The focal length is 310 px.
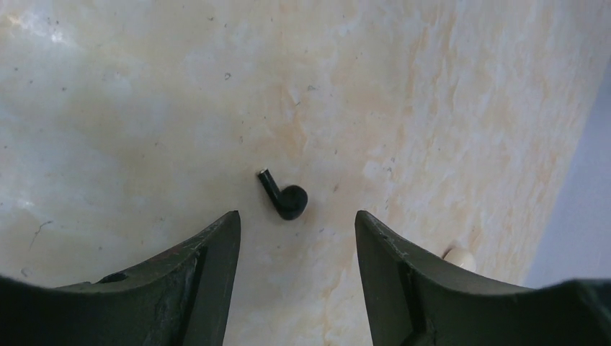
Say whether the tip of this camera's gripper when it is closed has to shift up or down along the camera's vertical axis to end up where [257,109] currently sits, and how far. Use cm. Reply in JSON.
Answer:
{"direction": "up", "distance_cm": 5.1}

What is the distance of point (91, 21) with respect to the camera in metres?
0.103

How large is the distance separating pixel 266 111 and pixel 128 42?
6.2 centimetres

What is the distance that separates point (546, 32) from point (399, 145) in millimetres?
254

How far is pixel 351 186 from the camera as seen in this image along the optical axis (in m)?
0.198

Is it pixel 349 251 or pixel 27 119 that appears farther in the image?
pixel 349 251

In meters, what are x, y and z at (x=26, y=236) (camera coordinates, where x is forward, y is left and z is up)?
(0.105, 0.096, -0.021)

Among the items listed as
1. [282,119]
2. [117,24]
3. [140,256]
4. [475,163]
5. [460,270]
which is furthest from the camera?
[475,163]

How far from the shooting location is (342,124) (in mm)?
181

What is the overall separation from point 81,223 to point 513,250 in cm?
49.2

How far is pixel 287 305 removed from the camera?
18.8 cm

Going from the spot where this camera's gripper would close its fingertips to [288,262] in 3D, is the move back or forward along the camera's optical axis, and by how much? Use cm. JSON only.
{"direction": "forward", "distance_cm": 3.2}

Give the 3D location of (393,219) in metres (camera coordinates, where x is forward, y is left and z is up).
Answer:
(0.234, -0.066, -0.033)

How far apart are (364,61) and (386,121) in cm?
4.3

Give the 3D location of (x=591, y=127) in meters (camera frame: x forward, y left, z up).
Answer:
(0.514, -0.478, 0.080)

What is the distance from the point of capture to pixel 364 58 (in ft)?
0.589

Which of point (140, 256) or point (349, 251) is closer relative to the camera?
point (140, 256)

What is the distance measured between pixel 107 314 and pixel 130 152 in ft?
0.277

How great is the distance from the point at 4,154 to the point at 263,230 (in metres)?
0.105

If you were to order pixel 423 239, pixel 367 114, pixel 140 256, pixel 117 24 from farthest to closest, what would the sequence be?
pixel 423 239, pixel 367 114, pixel 140 256, pixel 117 24

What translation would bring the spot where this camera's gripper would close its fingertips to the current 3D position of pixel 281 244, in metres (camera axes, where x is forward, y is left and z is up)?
(0.025, 0.010, -0.018)

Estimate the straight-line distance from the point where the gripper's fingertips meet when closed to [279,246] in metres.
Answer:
0.033

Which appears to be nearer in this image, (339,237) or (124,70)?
(124,70)

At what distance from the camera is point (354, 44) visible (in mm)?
172

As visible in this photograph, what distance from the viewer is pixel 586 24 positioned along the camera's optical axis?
39.4 centimetres

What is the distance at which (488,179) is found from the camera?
12.61 inches

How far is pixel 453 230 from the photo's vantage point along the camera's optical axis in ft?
0.981
